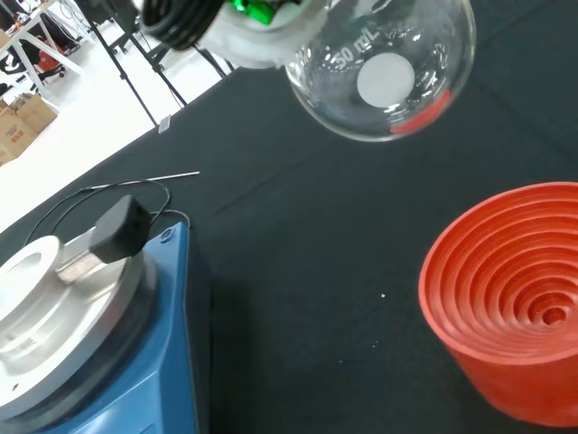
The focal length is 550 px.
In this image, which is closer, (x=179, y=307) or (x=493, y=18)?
(x=179, y=307)

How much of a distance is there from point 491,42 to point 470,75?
4.3 cm

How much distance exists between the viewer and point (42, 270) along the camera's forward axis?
330 millimetres

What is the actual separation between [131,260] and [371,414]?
16.9 centimetres

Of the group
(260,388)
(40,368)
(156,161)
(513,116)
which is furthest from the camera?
(156,161)

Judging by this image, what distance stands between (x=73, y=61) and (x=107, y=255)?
6.375m

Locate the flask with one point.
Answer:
(383, 69)

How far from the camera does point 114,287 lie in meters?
0.326

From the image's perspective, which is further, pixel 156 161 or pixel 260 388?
pixel 156 161

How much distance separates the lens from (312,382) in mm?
319

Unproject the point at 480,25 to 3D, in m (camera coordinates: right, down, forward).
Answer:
(0.169, -0.172, 0.499)

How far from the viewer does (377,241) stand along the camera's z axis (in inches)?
14.61

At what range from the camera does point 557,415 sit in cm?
21.5

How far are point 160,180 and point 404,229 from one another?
15.11 inches

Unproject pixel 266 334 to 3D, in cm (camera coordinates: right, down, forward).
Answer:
(-1.7, 7.8, 36.9)

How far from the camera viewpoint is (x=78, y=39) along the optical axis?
19.376 feet

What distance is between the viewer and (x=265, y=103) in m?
0.651

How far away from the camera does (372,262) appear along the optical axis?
1.183ft
